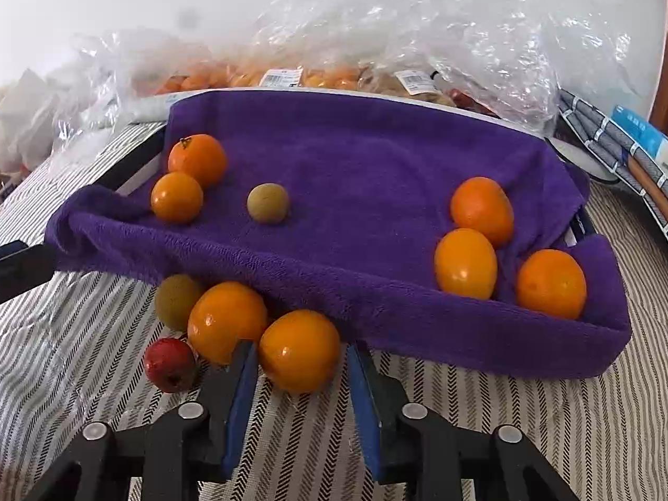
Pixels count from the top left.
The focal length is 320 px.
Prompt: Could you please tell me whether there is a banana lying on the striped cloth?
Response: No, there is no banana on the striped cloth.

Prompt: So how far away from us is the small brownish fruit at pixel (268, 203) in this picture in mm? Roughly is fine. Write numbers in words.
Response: one hundred eighty millimetres

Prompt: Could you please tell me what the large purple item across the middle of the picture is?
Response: It is a purple towel.

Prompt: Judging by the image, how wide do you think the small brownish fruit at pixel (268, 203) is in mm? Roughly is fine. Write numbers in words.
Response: twenty-five millimetres

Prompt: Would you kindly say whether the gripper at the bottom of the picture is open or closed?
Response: It is open.

